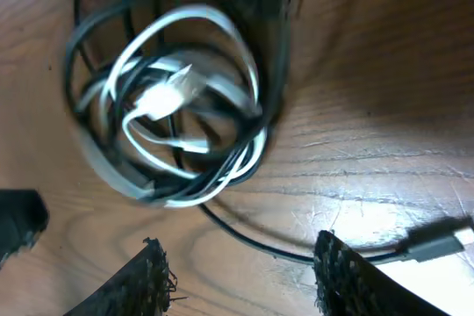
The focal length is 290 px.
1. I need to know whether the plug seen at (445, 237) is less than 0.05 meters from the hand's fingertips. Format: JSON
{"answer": false}
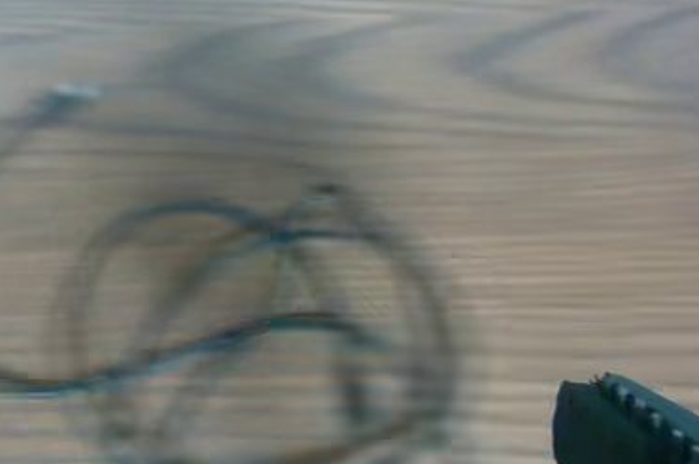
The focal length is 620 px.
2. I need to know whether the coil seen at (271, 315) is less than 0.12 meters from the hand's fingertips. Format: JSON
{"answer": false}
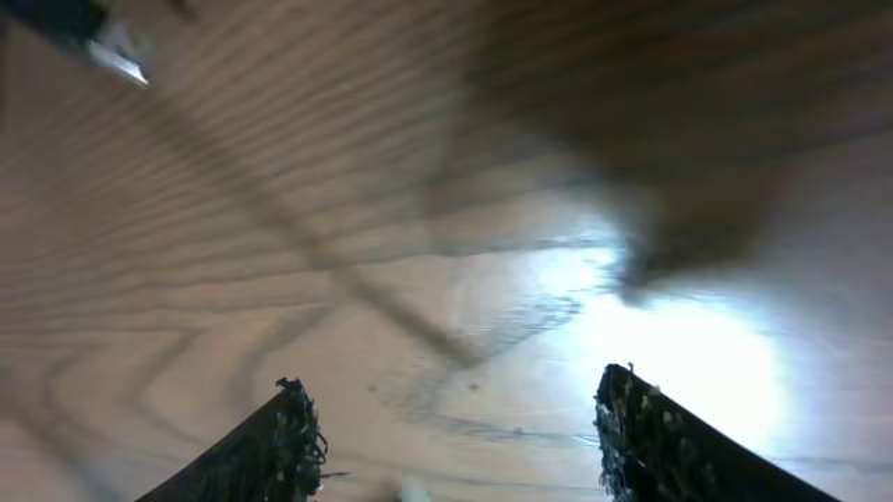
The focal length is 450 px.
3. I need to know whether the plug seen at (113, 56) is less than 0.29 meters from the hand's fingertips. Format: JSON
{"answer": true}
